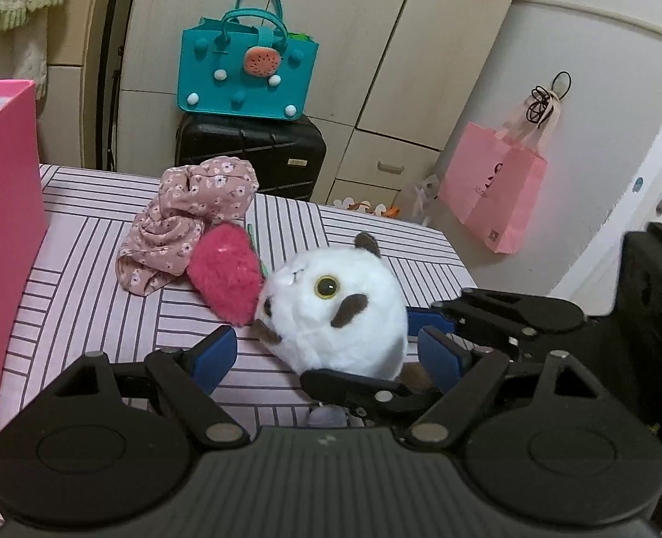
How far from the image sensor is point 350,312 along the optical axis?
0.514 ft

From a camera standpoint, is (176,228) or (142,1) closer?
(176,228)

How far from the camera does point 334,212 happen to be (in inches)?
13.16

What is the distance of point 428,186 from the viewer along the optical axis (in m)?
1.138

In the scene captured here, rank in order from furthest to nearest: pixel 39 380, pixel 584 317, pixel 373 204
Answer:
pixel 373 204 → pixel 584 317 → pixel 39 380

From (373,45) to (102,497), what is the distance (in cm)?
102.8

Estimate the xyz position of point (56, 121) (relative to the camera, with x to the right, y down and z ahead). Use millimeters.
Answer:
(-885, -461, 793)

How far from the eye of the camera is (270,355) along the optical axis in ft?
0.645

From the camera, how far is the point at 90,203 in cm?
22.5

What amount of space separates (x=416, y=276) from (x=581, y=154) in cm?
64.3

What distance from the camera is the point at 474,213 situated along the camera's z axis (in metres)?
0.867

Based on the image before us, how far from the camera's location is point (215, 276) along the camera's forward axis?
179 mm

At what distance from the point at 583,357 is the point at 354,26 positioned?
93.8cm

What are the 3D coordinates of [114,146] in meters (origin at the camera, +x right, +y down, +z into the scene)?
(-0.635, -0.351, 0.838)

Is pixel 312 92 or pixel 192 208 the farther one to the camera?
pixel 312 92

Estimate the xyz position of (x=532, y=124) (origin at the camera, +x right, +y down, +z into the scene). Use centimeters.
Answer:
(51.5, -35.9, 73.0)

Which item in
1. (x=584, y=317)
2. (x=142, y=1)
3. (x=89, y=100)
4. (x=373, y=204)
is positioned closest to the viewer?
(x=584, y=317)

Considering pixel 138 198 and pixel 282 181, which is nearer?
pixel 138 198

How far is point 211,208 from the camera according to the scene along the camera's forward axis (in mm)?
178

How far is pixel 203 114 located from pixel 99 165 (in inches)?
11.34

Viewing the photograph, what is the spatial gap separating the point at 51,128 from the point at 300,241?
1.113 m

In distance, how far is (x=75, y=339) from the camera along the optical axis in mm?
151

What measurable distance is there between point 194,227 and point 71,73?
104.2cm
